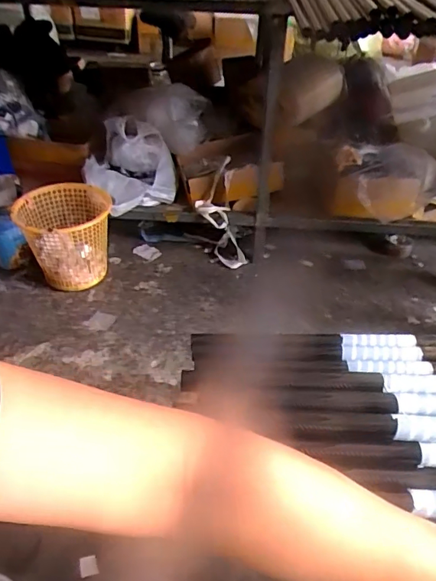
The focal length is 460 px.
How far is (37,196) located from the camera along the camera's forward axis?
1.393 metres

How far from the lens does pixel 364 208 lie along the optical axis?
1536mm

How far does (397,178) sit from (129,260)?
0.910 metres

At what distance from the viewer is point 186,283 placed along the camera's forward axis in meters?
1.482

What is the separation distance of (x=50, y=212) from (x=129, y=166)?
0.997 ft

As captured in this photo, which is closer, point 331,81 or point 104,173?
point 104,173

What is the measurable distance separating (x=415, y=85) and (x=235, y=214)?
0.913m

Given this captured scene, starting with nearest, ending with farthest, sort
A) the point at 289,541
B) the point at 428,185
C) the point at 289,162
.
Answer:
the point at 289,541 → the point at 428,185 → the point at 289,162

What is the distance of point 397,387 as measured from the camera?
1.466 feet

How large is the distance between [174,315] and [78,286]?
315 millimetres

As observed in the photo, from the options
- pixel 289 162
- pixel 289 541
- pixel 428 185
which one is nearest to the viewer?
pixel 289 541

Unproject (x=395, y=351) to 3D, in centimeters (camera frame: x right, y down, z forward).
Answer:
(21.9, 7.5, 56.4)

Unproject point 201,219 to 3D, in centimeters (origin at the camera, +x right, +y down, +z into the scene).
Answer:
(-5.2, -22.7, 146.8)

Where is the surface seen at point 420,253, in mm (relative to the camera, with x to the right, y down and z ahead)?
(718, -133, 1616)

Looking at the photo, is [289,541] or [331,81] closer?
[289,541]

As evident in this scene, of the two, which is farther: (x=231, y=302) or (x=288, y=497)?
(x=231, y=302)

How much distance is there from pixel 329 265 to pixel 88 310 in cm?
85.7

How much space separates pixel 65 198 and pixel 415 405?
1262 millimetres

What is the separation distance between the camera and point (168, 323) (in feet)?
4.356

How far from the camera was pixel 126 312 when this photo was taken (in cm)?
137.1

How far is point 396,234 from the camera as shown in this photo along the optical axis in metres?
1.631

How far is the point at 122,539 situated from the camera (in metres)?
0.858

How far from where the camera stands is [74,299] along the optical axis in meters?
1.408
